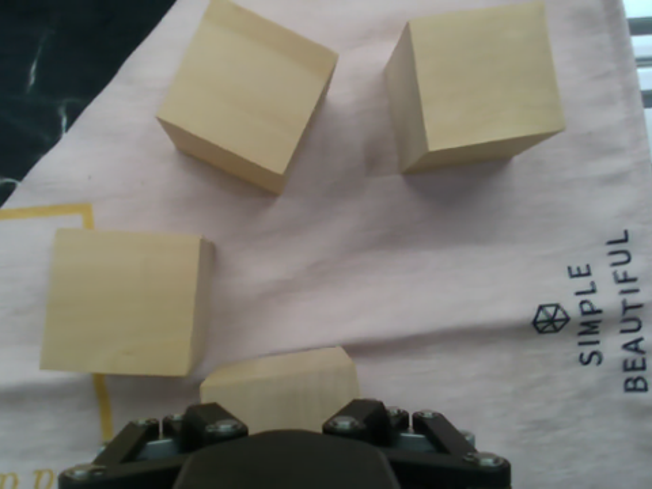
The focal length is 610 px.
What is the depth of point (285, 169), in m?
0.26
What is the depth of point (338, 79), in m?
0.32
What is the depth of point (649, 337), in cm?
31.2
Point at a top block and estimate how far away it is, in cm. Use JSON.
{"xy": [472, 83], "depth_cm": 26.6}
